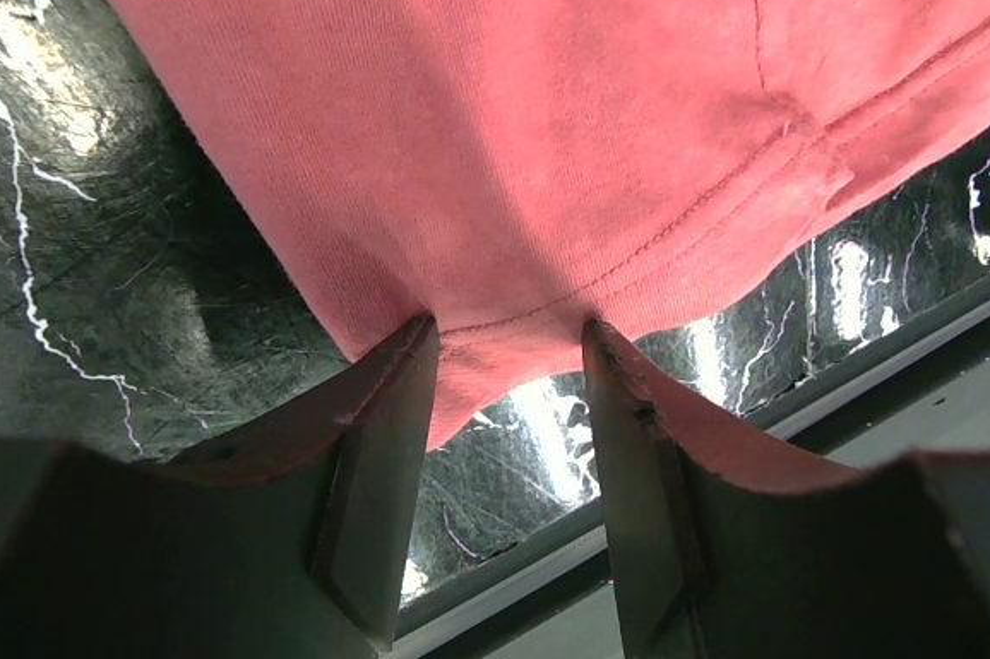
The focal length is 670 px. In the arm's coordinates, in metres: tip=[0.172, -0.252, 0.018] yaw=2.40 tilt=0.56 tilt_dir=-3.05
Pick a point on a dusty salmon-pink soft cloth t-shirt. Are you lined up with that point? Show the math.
Dusty salmon-pink soft cloth t-shirt: at (516, 86)
Spot straight below the gripper: (500, 335)
Error right in the image ≈ 0.003 m
Error up in the image ≈ 0.056 m
Image right, in the arm's axes = (cos(yaw), sin(yaw)) = (cos(2.40), sin(2.40)) = (-0.737, 0.675)
Image up, in the arm's axes = (-sin(yaw), cos(yaw)) = (-0.675, -0.737)
Move = error right × image right + error up × image up = 0.003 × (-0.737, 0.675) + 0.056 × (-0.675, -0.737) = (-0.040, -0.039) m
Goal = tip + move = (0.172, -0.252) + (-0.040, -0.039) = (0.132, -0.291) m
Distance to move = √((-0.040)² + (-0.039)²) = 0.056 m
Lined up (within 0.02 m)? 0.056 ≥ 0.02, so no
